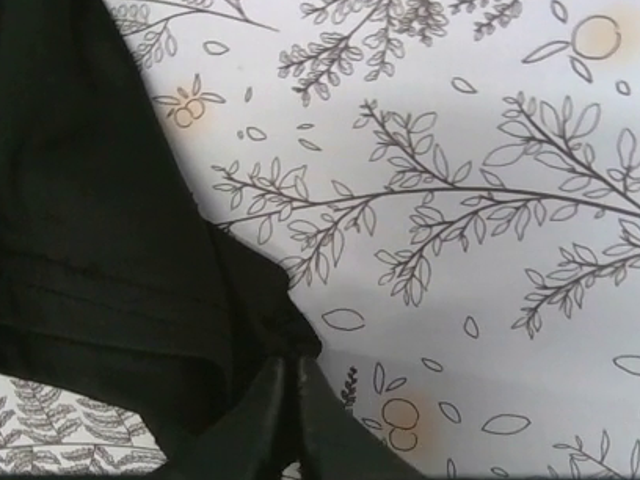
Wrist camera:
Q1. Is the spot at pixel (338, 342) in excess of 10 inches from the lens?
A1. No

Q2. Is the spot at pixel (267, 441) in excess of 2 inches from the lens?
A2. Yes

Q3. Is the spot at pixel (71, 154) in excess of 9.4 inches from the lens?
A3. No

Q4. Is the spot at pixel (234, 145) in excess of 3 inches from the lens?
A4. Yes

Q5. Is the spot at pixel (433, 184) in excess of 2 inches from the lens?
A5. Yes

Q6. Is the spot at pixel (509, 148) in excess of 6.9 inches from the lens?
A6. No

